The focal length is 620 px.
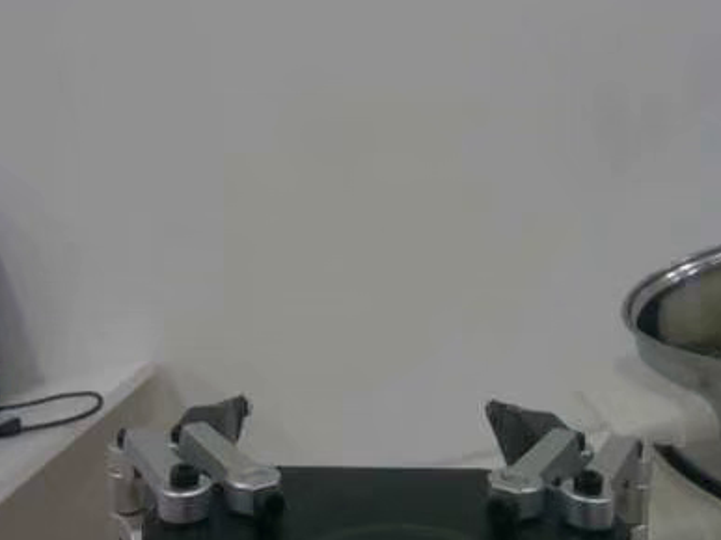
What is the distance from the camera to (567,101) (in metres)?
0.638

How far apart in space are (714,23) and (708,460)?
1.656ft

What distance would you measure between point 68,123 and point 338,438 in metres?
0.470

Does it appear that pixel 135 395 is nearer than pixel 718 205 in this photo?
No

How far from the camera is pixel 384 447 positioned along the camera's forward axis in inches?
27.02

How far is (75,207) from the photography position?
2.280 feet

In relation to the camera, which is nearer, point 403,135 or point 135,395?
point 403,135

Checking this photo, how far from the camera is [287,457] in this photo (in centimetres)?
69.6

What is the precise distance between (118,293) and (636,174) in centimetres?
57.9

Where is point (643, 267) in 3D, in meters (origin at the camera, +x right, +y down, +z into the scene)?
(0.294, -0.003, 0.646)

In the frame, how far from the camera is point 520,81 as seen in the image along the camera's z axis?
0.640 m

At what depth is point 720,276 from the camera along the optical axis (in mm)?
432

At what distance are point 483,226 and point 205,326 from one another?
0.327 m

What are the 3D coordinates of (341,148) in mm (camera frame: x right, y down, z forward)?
(-21, -131, 663)

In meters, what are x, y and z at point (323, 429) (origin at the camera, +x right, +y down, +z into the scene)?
(-0.042, 0.179, 0.691)

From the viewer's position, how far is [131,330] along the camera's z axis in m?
0.701

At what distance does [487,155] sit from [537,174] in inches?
2.19

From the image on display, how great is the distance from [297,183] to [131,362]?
0.282 metres

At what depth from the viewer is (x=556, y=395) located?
26.19 inches

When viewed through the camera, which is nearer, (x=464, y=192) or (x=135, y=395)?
(x=464, y=192)

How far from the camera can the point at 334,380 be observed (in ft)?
2.251
